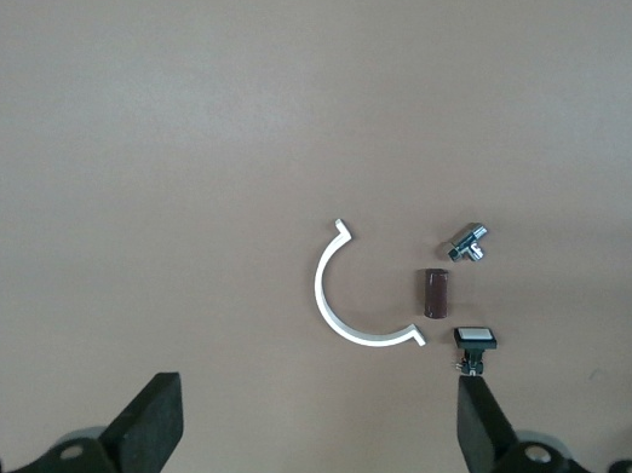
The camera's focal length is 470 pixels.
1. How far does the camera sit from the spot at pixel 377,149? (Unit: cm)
That's 59.9cm.
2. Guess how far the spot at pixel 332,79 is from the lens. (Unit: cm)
58.9cm.
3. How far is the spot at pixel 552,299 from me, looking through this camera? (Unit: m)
That's 0.613m.
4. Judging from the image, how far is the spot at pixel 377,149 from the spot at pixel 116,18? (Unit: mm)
Just about 368mm.
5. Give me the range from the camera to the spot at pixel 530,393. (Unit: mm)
The camera is 639mm from the spot at pixel 530,393.
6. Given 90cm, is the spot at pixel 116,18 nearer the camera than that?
Yes
